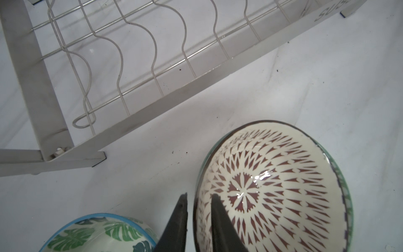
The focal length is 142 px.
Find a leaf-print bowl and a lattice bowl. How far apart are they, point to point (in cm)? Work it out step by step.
Leaf-print bowl: pixel (98, 235), depth ≈ 14.5 cm
Lattice bowl: pixel (272, 189), depth ≈ 13.1 cm
Gap across the image ≈ 18.0 cm
Depth gap = 14.5 − 13.1 = 1.4 cm
Total distance = √(gap across the image² + depth gap²) = √(18.0² + 1.4²) = 18.1 cm
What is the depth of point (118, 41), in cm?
19.2
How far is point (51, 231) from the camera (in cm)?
16.6
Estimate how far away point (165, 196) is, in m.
0.17
